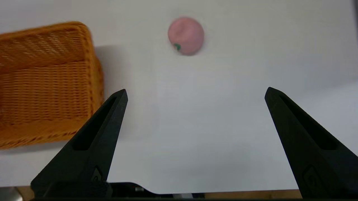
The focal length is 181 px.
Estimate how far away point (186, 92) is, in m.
0.36
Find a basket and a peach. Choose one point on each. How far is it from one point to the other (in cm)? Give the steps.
Basket: at (42, 80), depth ≈ 38.2 cm
Peach: at (185, 35), depth ≈ 32.8 cm
Difference in the image plane ≈ 31.4 cm
Depth difference = 38.2 − 32.8 = 5.4 cm
Distance = √(difference in the image plane² + depth difference²) = √(31.4² + 5.4²) = 31.9 cm
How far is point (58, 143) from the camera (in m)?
0.37
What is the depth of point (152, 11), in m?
0.38
